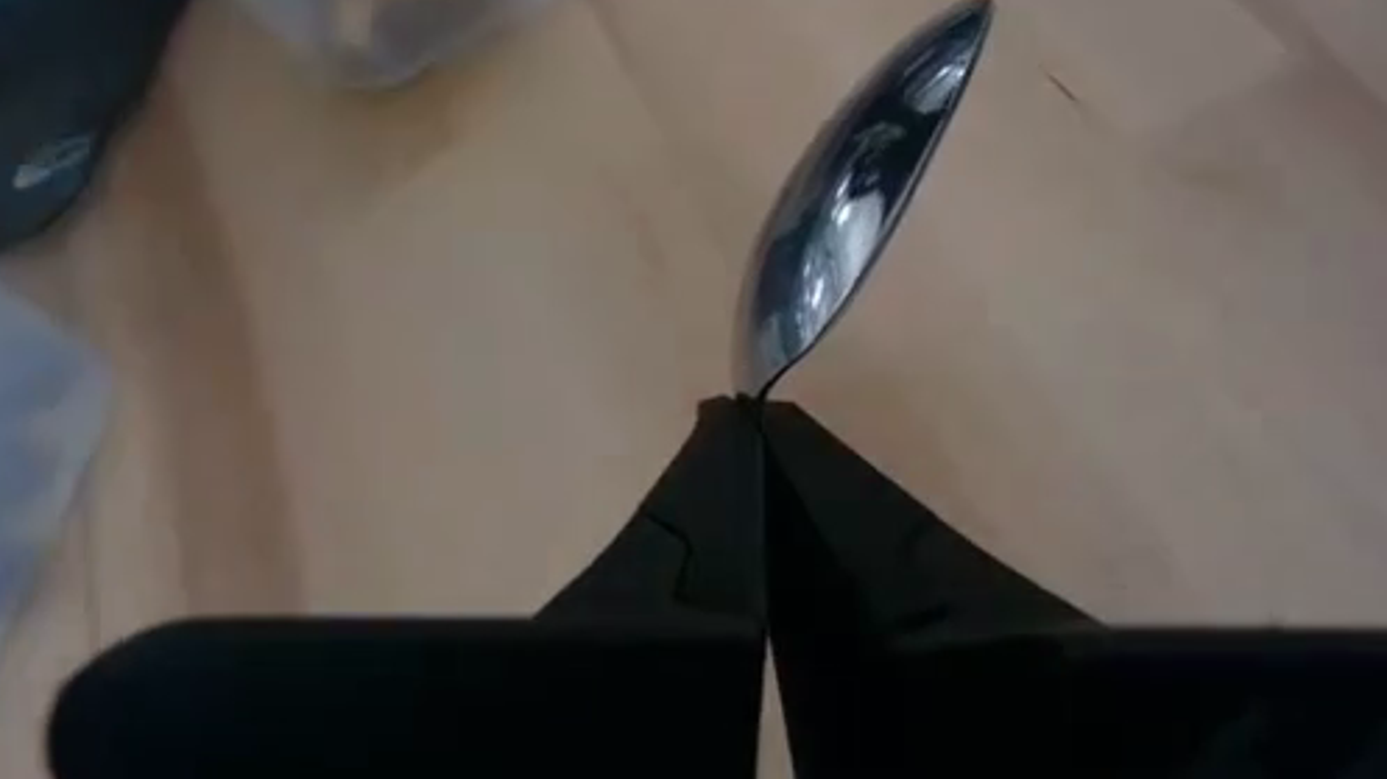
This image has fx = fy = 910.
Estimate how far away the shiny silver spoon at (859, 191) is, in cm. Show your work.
Physical size: about 1.4 cm
Edges: (803, 159), (902, 216)
Size in pixels = sqrt((902 - 803)^2 + (216 - 159)^2) = 114 px
Depth = focal length * physical size / size in pixels = 910 * 1.4 / 114 = 11.2 cm
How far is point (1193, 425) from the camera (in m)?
0.162
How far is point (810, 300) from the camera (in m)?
0.105
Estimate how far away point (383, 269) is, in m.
0.216
